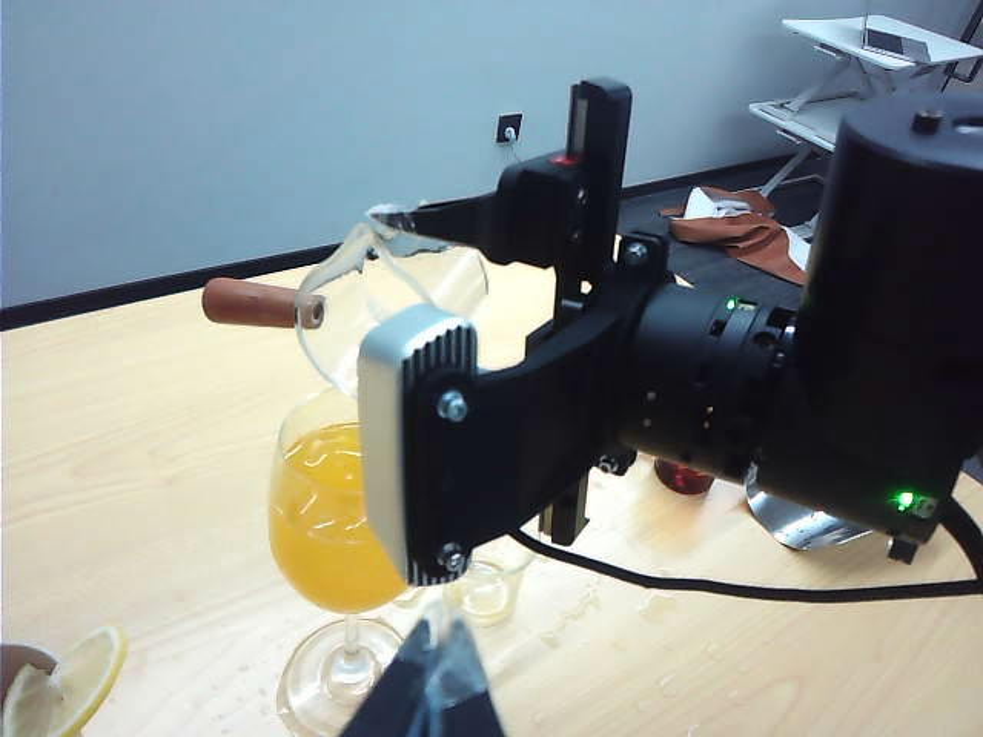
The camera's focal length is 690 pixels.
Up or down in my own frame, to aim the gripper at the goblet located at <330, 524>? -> down
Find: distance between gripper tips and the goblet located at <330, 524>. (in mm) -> roughly 201 millimeters
